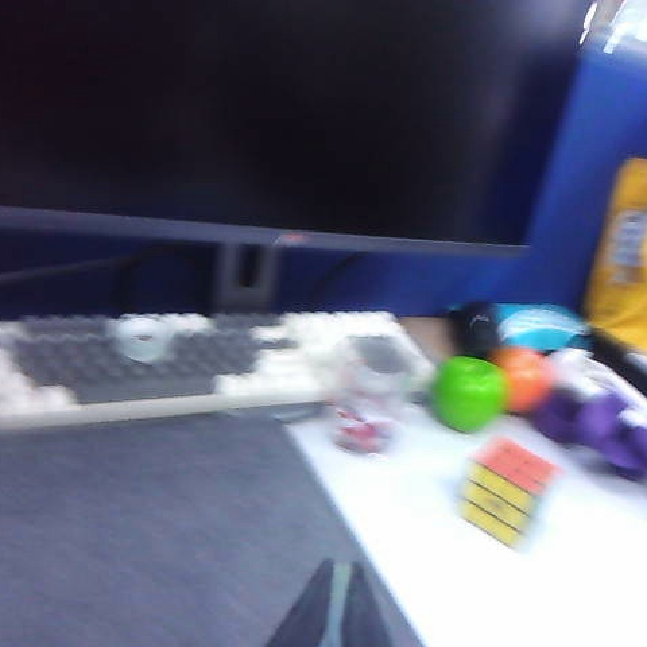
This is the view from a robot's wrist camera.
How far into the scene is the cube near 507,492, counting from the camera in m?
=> around 0.500m
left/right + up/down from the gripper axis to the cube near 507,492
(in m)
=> 0.093m to the right, then 0.283m down
